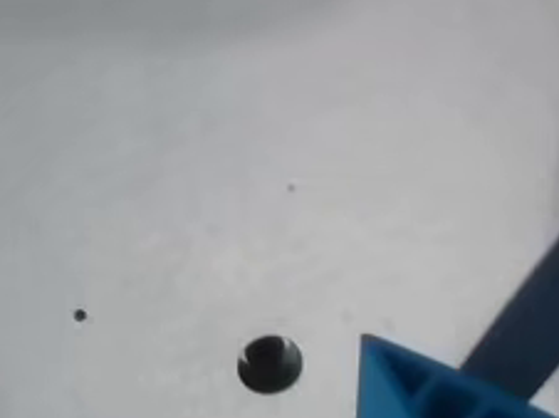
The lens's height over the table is 37.5 cm.
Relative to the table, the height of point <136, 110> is 0.0 cm.
